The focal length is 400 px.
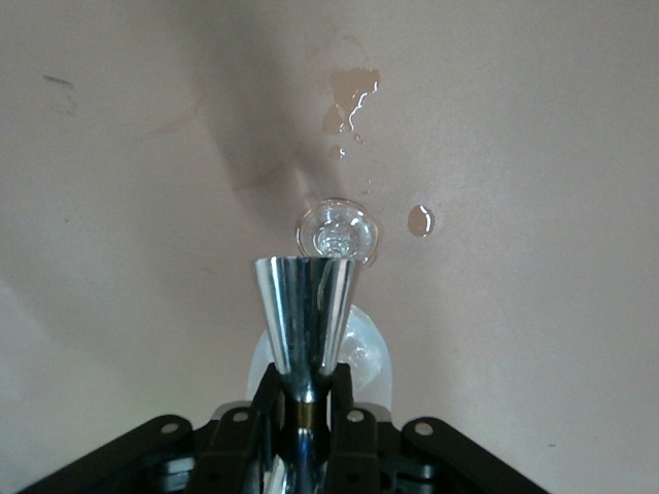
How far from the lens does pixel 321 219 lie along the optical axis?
0.325m

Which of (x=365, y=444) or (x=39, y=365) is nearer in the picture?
(x=365, y=444)

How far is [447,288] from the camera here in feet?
1.172

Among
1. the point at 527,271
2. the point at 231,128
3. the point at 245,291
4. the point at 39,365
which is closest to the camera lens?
the point at 231,128

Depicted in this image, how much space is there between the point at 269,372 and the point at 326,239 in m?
0.191

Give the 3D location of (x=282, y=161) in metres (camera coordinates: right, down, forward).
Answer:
(-0.038, -0.068, 0.300)

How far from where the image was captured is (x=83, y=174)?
0.318 metres

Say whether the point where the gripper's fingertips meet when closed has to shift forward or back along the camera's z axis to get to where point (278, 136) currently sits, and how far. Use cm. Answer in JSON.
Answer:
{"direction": "forward", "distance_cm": 12.6}

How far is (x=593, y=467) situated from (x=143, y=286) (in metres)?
0.576

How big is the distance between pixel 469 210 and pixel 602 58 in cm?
12.6

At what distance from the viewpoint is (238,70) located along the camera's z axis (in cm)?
26.6

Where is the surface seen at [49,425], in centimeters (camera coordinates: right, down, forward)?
(-38.1, 23.5, 53.4)

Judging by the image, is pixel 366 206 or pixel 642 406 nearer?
pixel 366 206

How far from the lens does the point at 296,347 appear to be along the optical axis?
13.1 cm

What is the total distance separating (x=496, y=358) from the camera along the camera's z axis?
0.403 m

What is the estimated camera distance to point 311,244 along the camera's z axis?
338 millimetres

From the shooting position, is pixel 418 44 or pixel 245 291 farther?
pixel 245 291

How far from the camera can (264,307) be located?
136mm

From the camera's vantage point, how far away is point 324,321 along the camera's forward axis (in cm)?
13.1

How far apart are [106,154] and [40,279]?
16.9cm

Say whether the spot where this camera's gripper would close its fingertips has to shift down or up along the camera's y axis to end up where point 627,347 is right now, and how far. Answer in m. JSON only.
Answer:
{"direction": "down", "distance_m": 0.030}

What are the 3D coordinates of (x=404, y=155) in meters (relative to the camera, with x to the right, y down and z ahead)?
(0.052, -0.070, 0.292)

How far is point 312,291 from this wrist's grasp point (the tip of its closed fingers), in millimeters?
61

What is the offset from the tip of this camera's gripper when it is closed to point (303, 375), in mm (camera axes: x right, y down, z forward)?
(1, -21, -32)

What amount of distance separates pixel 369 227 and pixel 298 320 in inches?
8.12

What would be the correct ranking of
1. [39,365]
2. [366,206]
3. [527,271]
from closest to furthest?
[366,206], [527,271], [39,365]

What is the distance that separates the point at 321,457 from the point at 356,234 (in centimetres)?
21.6
